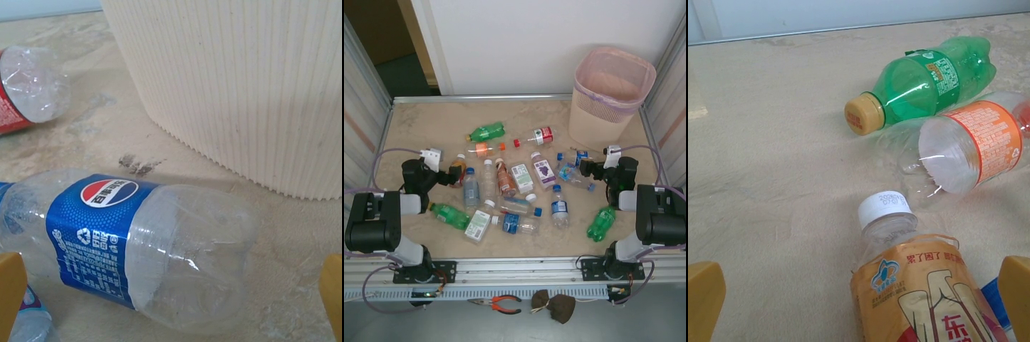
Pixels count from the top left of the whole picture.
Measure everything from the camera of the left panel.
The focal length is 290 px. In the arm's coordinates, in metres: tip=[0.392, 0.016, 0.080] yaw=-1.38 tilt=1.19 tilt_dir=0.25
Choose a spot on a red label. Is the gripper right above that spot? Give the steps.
Red label: pixel (0, 92)
Where the gripper would land: (183, 295)
Error right in the picture ≈ -0.127 m
Error up in the picture ≈ 0.139 m
Picture right, in the arm's axes = (cos(yaw), sin(yaw)) = (cos(-1.38), sin(-1.38)) = (0.190, -0.982)
Picture up, in the arm's axes = (-sin(yaw), cos(yaw)) = (0.982, 0.190)
Move = error right × picture right + error up × picture up = -0.127 × (0.190, -0.982) + 0.139 × (0.982, 0.190) = (0.112, 0.151) m
New position = tip + move = (0.392, 0.016) + (0.112, 0.151) = (0.504, 0.167) m
Distance to move = √(0.112² + 0.151²) = 0.188 m
Lined up (within 0.02 m)? 0.188 ≥ 0.02, so no
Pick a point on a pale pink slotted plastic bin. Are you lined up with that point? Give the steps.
Pale pink slotted plastic bin: pixel (268, 81)
Where the gripper would land: (183, 295)
Error right in the picture ≈ 0.043 m
Error up in the picture ≈ 0.067 m
Picture right, in the arm's axes = (cos(yaw), sin(yaw)) = (cos(-1.38), sin(-1.38)) = (0.190, -0.982)
Picture up, in the arm's axes = (-sin(yaw), cos(yaw)) = (0.982, 0.190)
Move = error right × picture right + error up × picture up = 0.043 × (0.190, -0.982) + 0.067 × (0.982, 0.190) = (0.074, -0.029) m
New position = tip + move = (0.392, 0.016) + (0.074, -0.029) = (0.466, -0.013) m
Distance to move = √(0.074² + (-0.029)²) = 0.079 m
Lined up (within 0.02 m)? 0.079 ≥ 0.02, so no
